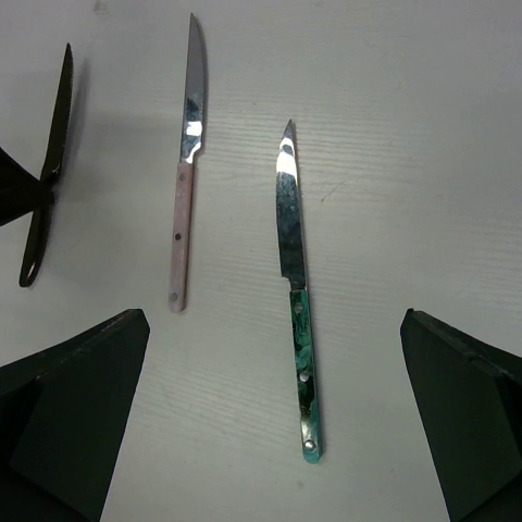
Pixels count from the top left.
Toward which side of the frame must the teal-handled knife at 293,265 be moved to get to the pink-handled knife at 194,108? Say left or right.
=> Left.
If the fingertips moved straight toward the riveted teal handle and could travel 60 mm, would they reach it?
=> No.
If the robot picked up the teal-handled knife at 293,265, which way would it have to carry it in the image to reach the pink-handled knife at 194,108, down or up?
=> Up.
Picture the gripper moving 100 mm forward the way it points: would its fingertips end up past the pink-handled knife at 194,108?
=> No.
